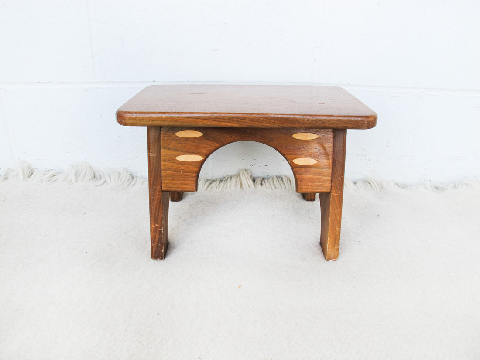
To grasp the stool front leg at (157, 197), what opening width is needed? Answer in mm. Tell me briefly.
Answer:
The width of the stool front leg at (157, 197) is 30 mm.
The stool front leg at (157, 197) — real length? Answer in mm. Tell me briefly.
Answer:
The longest side of the stool front leg at (157, 197) is approximately 195 mm.
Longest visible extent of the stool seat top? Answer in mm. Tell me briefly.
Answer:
In real life, the stool seat top is about 356 mm long.
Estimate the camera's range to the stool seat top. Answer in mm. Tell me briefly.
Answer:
In camera coordinates, the stool seat top has a depth of 795 mm.
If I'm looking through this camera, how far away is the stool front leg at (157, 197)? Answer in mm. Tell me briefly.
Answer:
The distance between the lens and the stool front leg at (157, 197) is 831 mm.
